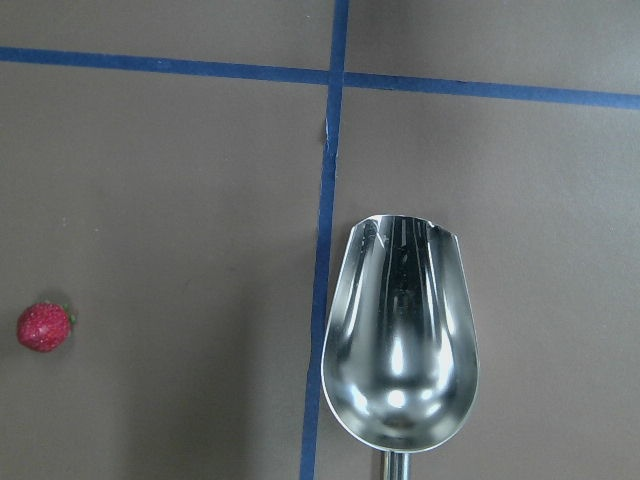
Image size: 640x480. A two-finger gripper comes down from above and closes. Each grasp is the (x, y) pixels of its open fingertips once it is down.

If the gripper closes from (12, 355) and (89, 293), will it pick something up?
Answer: Yes

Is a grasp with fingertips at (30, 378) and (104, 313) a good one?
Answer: No

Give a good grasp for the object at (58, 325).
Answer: [[38, 286], [63, 362]]

